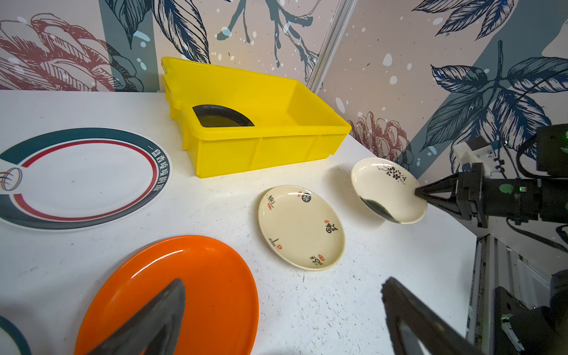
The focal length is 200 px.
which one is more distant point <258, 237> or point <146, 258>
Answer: Point <258, 237>
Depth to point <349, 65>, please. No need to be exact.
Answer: About 72 cm
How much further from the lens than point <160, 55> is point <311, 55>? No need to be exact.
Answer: About 29 cm
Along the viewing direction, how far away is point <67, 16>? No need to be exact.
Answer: About 34 cm
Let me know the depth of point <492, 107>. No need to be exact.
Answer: About 49 cm
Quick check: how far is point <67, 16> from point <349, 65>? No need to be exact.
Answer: About 73 cm
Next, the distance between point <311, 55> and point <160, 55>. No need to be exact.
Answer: About 51 cm
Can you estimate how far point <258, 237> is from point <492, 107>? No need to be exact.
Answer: About 63 cm
